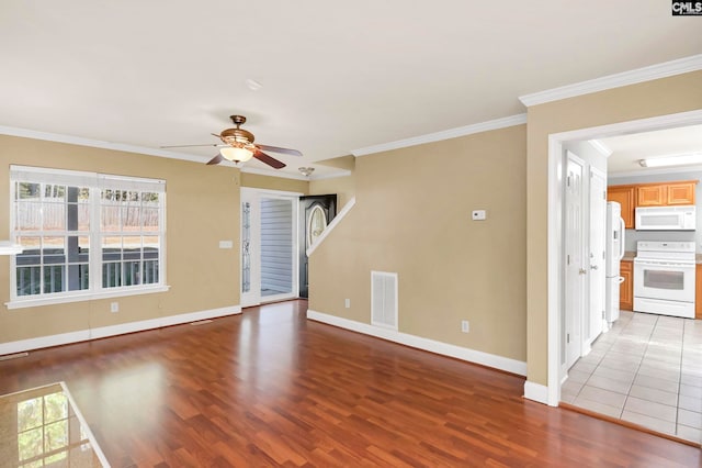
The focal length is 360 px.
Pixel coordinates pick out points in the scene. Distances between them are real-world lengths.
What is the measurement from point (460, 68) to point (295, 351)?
11.3 ft

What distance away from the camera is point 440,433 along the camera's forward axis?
2574 millimetres

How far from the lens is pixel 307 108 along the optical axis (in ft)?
11.3

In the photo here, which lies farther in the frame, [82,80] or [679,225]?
[679,225]

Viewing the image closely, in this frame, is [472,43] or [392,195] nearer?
[472,43]

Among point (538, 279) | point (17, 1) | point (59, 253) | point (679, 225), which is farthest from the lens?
point (679, 225)

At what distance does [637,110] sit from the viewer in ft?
8.63

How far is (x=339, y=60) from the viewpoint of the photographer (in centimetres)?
250

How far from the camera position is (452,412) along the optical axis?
9.42 ft

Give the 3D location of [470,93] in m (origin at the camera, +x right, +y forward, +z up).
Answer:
(1.02, 3.07, 1.20)

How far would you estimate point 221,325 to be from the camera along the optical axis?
5445 millimetres

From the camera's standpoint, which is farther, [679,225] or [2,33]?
[679,225]

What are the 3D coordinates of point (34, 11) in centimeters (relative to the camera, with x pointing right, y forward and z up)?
(-171, 193, 120)

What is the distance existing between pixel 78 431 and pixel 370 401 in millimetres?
2033

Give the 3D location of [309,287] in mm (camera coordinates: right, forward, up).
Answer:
(-685, 5977, -886)

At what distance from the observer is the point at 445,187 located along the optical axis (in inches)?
167

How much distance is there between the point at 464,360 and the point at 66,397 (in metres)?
3.53

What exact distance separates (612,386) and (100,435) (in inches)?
168

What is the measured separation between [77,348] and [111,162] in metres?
2.43

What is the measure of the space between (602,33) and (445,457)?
2.77 meters

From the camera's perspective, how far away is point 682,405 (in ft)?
9.66

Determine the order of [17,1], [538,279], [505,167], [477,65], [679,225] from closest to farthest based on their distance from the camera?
[17,1], [477,65], [538,279], [505,167], [679,225]

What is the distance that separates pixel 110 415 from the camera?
279 centimetres
